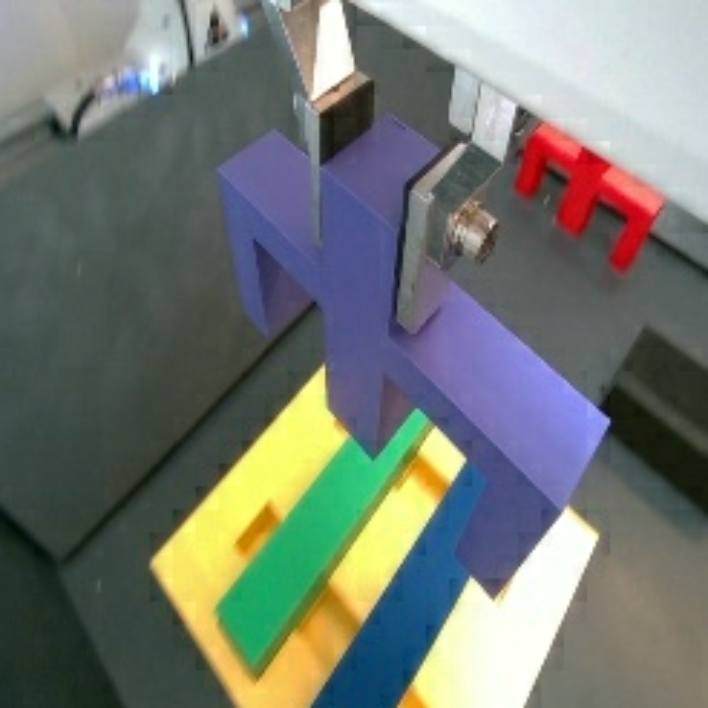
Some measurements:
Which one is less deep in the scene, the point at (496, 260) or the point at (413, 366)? point at (413, 366)
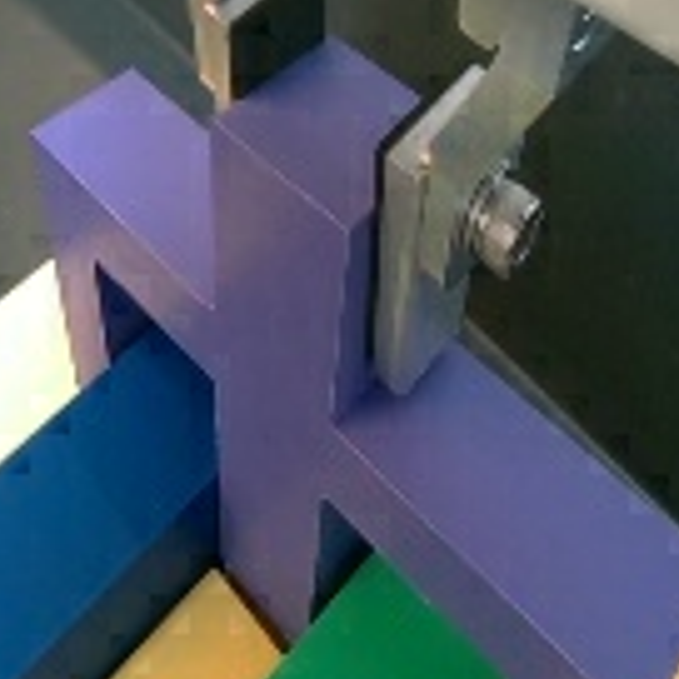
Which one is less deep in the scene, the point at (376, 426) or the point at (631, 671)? point at (631, 671)
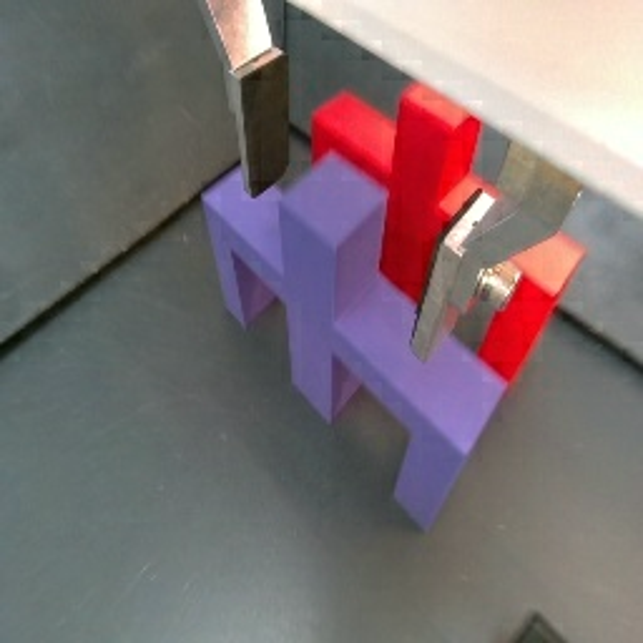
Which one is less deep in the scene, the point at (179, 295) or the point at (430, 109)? point at (430, 109)
